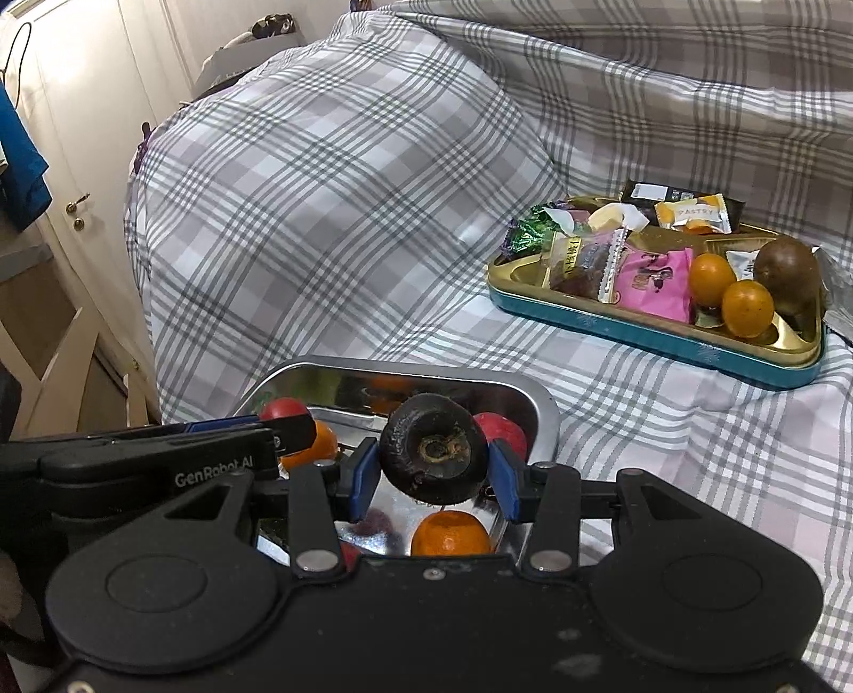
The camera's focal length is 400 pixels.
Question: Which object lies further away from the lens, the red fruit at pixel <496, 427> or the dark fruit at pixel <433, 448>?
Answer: The red fruit, by depth.

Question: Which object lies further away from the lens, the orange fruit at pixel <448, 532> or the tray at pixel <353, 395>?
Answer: The tray, by depth.

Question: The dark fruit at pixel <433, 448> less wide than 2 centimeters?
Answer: no

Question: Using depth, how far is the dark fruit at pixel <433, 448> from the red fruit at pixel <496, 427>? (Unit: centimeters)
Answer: ~8.2 centimeters

